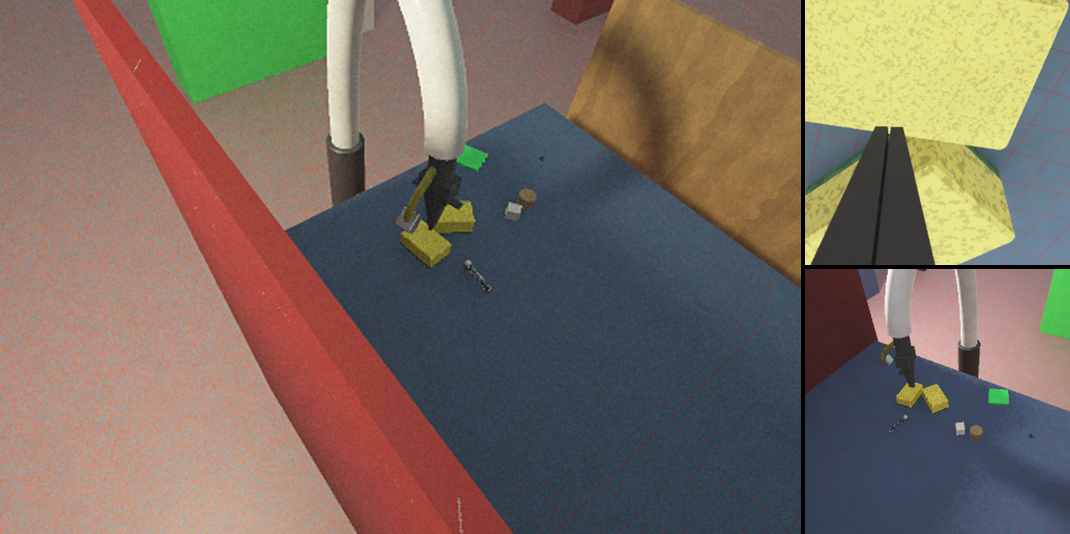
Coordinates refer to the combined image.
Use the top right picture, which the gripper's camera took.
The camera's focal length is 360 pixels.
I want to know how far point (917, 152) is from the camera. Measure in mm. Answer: 141mm.
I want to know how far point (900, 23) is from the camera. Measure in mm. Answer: 98mm.
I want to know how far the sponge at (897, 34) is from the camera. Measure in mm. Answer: 101mm.
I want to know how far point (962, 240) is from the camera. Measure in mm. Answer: 157mm.
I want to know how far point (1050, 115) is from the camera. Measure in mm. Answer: 168mm.
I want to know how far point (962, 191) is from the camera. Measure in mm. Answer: 140mm.
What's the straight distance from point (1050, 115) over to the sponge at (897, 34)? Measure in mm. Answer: 93mm.
